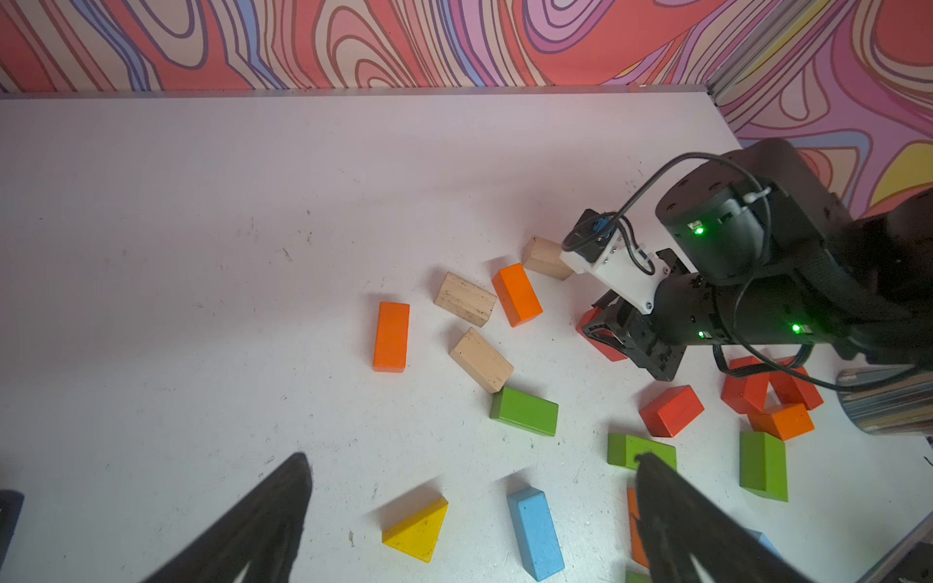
wrist-cam vertical offset from the gripper axis to the yellow triangle at 413,535 (cm; use signs: + is down):
19.9
the orange block at 510,282 lateral displacement relative to the gripper (cm; use signs: + is right):
4.8
the light blue brick at 539,547 in-plane TCP correction (cm; use signs: + is right and down):
6.1, 22.8
the yellow triangle at 413,535 left or right of hand:
left
